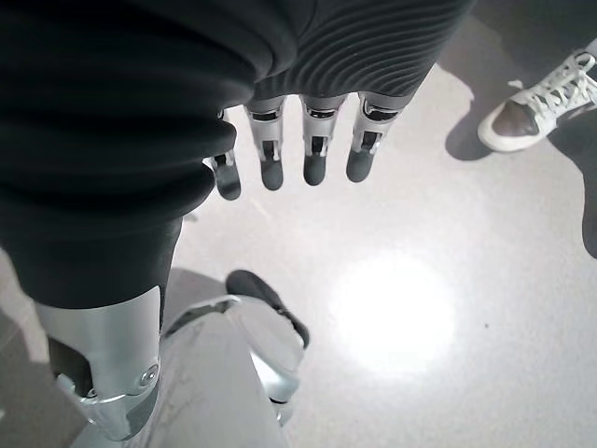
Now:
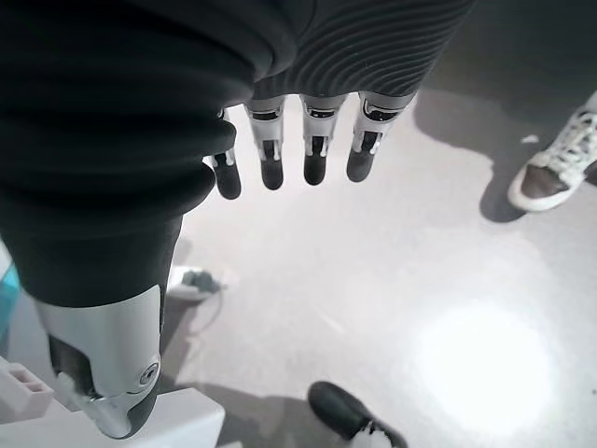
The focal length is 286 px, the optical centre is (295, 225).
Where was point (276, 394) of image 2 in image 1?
[193, 274]
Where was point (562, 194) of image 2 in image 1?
[531, 138]
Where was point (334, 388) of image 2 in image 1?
[254, 278]
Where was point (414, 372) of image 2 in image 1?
[334, 277]
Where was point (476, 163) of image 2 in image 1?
[458, 93]
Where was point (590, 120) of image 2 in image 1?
[584, 63]
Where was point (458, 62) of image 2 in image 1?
out of view
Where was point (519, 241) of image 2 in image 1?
[469, 180]
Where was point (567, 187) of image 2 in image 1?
[537, 131]
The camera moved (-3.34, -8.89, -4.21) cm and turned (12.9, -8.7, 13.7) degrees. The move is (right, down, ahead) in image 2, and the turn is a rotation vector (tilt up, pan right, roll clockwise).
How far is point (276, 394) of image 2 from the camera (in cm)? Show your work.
Same point in image 1: (193, 274)
Lens distortion: small
With the camera's turn undone = (193, 274) rotated by (-12.9, 8.7, -13.7) degrees = (256, 359)
Shift in y = 359 - 394 = -35 px
Pixels from centre = 359 - 225 = 134 px
Depth = (focal length * move down - pixels from centre * move ahead) / shift = (286 * (-8.89) - 134 * (-4.21)) / (-35) = (-2542.54 - (-564.14)) / (-35) = -1978.4 / (-35) = 56.5 cm
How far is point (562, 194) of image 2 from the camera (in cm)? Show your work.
Same point in image 1: (531, 138)
Lens distortion: small
With the camera's turn undone = (531, 138) rotated by (-12.9, 8.7, -13.7) degrees = (571, 136)
Shift in y = 136 - 194 = -58 px
Pixels from centre = 136 - 225 = -89 px
Depth = (focal length * move down - pixels from centre * move ahead) / shift = (286 * (-8.89) - (-89) * (-4.21)) / (-58) = (-2542.54 - 374.69) / (-58) = -2917.23 / (-58) = 50.3 cm
